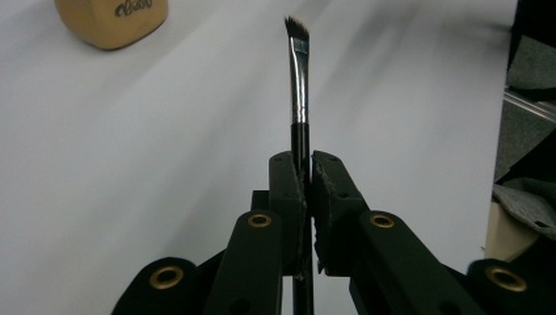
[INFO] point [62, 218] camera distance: 17.5 cm
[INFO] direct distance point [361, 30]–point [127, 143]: 24.2 cm
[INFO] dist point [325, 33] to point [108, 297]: 27.5 cm
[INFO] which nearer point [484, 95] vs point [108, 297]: Point [108, 297]
